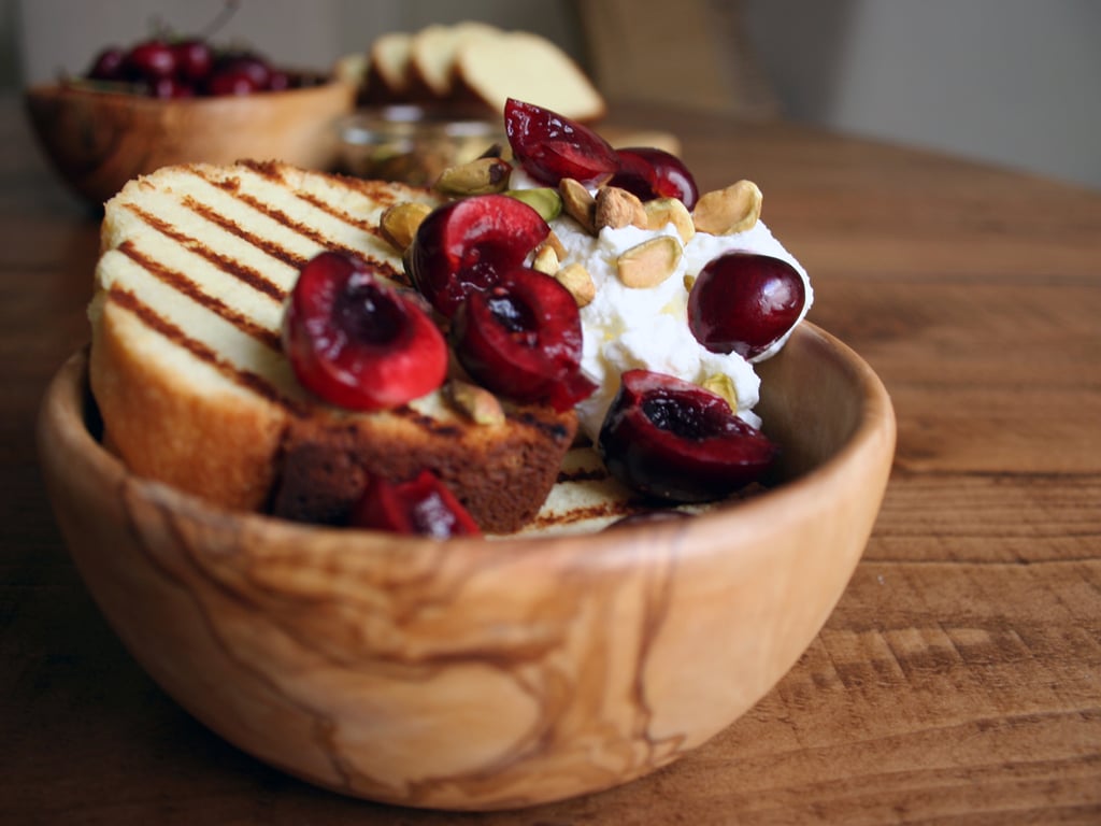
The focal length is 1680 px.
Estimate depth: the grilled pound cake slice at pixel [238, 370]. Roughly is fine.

~0.26 metres

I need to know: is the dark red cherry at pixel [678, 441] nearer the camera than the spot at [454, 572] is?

no

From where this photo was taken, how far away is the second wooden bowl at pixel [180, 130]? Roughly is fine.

~0.53 metres

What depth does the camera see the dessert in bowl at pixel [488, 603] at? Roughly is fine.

~0.21 metres

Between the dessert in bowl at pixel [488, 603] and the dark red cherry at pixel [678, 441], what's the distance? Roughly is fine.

~0.07 metres

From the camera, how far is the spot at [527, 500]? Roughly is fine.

~0.27 metres

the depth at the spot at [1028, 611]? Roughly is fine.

~0.31 metres

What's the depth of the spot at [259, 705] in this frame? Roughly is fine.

~0.23 metres

